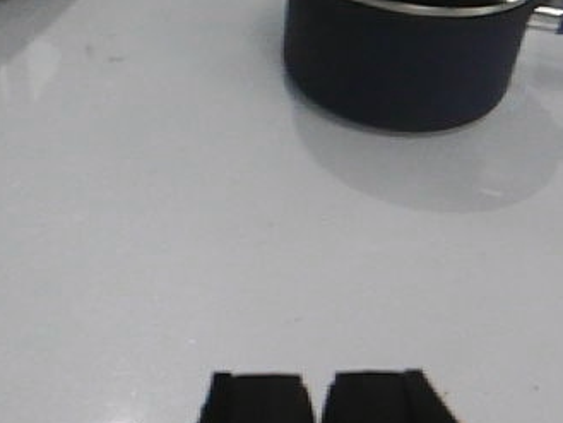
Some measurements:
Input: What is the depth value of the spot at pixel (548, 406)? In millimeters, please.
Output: 388mm.
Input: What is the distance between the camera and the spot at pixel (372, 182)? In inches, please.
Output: 19.9in.
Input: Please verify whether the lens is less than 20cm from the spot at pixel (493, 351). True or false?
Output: False.
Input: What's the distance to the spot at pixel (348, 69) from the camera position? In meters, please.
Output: 0.524m.
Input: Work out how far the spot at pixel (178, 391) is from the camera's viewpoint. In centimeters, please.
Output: 37.7cm.
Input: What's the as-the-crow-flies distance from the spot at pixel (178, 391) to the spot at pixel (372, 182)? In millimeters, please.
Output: 189mm.
